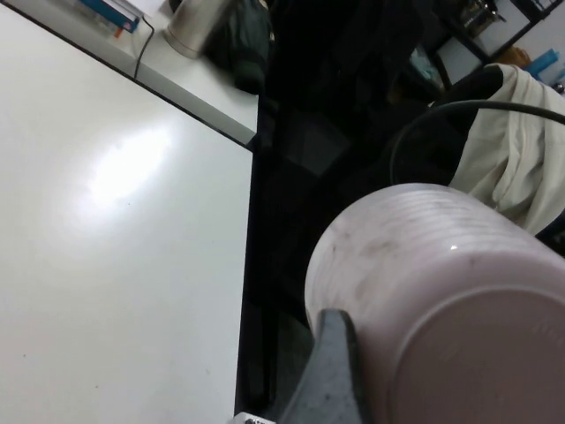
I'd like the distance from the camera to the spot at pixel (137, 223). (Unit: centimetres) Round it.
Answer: About 63 cm.
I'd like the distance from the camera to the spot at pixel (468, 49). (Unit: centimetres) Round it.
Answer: About 350 cm.
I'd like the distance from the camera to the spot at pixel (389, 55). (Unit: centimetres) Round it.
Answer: About 146 cm.
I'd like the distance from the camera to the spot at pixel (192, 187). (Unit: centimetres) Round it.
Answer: About 74 cm.
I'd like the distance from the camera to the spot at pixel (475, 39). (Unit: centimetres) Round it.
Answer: About 358 cm.
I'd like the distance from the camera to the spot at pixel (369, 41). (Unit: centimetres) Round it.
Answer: About 139 cm.
